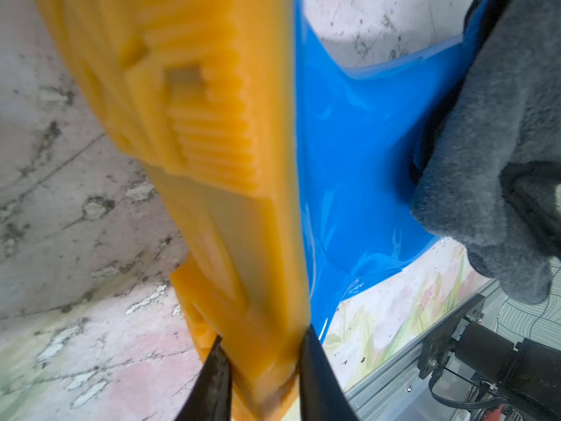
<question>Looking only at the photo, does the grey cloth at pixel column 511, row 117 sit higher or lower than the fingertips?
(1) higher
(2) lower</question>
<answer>(1) higher</answer>
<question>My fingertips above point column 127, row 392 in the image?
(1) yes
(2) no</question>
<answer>(1) yes</answer>
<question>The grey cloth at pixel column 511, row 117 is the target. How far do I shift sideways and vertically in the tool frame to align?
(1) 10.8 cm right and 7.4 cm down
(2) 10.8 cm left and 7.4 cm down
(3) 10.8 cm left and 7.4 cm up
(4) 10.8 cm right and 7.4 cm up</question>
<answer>(4) 10.8 cm right and 7.4 cm up</answer>
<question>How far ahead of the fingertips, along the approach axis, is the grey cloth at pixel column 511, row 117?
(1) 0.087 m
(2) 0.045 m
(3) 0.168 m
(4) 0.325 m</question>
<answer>(2) 0.045 m</answer>
